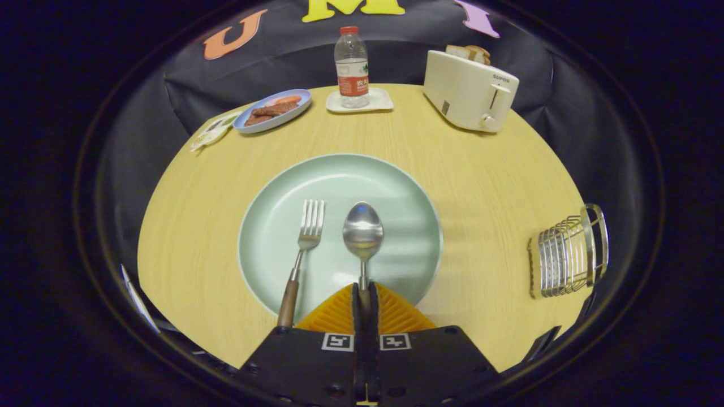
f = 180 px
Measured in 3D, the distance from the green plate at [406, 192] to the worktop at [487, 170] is 15.7 cm.
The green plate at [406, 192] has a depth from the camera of 19.6 cm.
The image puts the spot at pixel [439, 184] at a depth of 22.3 cm.
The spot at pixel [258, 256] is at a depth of 16.8 cm.
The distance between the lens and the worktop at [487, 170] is 23.5 cm.
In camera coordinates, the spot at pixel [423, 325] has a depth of 7.7 cm.
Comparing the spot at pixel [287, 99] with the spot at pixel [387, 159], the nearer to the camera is the spot at pixel [387, 159].
